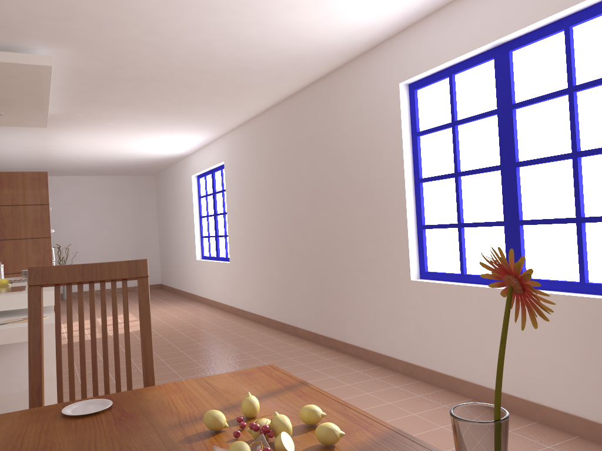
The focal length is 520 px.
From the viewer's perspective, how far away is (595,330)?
2.53m

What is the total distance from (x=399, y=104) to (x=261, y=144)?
8.54 feet

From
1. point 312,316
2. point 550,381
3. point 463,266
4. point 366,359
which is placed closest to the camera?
point 550,381

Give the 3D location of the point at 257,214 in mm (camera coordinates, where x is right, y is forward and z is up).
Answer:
(-524, 6317, 139)

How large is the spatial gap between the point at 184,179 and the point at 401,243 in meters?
6.23

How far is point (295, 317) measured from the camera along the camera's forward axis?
552cm

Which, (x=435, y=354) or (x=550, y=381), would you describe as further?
(x=435, y=354)

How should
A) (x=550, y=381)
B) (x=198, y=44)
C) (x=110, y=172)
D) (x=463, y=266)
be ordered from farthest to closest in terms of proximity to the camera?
(x=110, y=172), (x=198, y=44), (x=463, y=266), (x=550, y=381)

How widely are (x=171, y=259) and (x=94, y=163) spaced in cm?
244

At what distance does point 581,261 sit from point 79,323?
2.39 metres

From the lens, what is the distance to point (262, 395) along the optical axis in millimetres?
1226

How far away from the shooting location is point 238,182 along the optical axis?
6.87 meters

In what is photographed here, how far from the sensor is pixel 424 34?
353cm

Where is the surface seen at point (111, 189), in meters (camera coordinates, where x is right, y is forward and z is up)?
(-4.03, 11.13, 0.76)

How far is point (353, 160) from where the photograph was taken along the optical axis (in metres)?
4.38

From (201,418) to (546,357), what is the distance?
2.30m

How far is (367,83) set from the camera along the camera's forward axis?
4.14m

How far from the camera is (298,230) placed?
536 cm

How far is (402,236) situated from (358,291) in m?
0.79

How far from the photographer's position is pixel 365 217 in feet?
14.0

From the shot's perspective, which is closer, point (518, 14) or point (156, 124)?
point (518, 14)

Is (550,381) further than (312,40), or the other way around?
(312,40)

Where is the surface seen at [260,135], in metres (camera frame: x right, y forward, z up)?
(-0.48, 6.14, 1.06)
